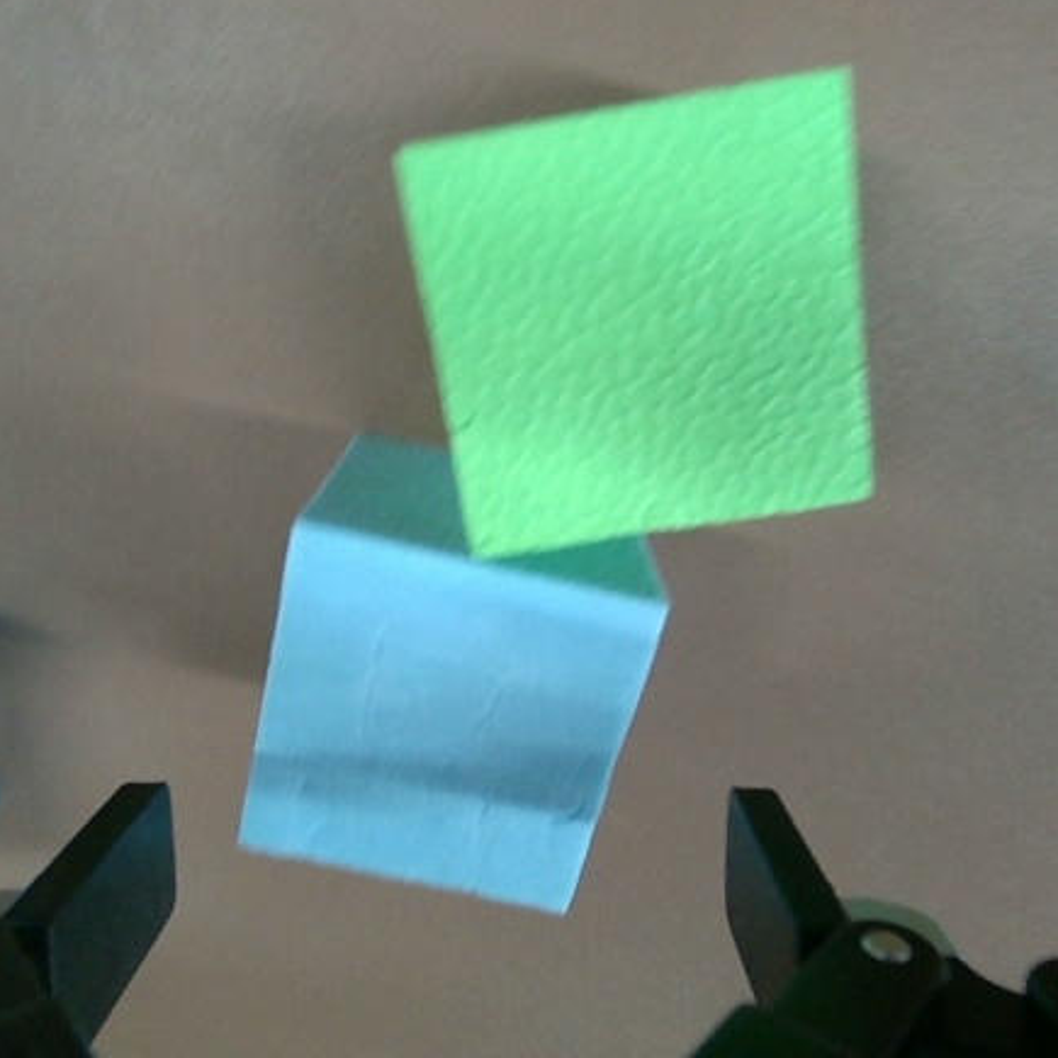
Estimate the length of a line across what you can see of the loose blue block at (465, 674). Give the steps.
Actual size: about 5.9 cm
Endpoints: (274, 635), (636, 710)
Apparent size = sqrt((636 - 274)^2 + (710 - 635)^2) = 370 px
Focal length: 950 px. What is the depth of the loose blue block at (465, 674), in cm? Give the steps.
Distance = focal length * actual size / apparent size = 950 * 5.9 / 370 = 15.1 cm
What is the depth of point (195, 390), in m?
0.199
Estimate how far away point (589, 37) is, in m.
0.177
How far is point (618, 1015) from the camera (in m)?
0.246
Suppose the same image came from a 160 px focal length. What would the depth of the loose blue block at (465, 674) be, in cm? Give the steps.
Distance = focal length * actual size / apparent size = 160 * 5.9 / 370 = 2.6 cm
